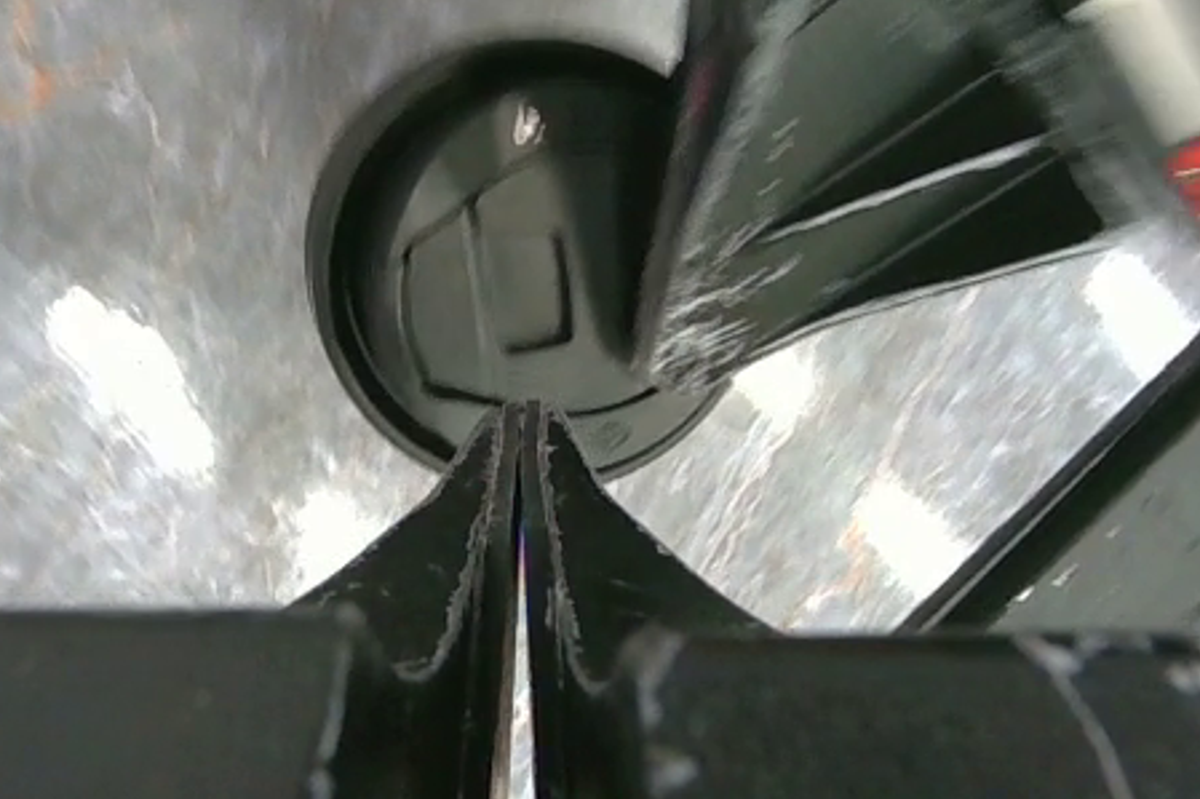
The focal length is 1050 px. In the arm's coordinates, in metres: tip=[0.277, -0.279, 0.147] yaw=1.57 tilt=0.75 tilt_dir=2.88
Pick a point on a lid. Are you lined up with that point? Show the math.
Lid: pixel (477, 284)
Spot straight below the gripper: (473, 374)
Offset right in the image ~ 0.000 m
Offset up in the image ~ 0.016 m
Image right, in the arm's axes = (cos(yaw), sin(yaw)) = (cos(1.57), sin(1.57)) = (0.001, 1.000)
Image up, in the arm's axes = (-sin(yaw), cos(yaw)) = (-1.000, 0.001)
Move = offset right * image right + offset up * image up = 0.000 * (0.001, 1.000) + 0.016 * (-1.000, 0.001) = (-0.016, 0.000) m
Goal = tip + move = (0.277, -0.279) + (-0.016, 0.000) = (0.261, -0.279) m
Length of the move = sqrt((-0.016)**2 + 0.000**2) = 0.016 m
Lined up (within 0.02 m)? 0.016 < 0.02, so yes
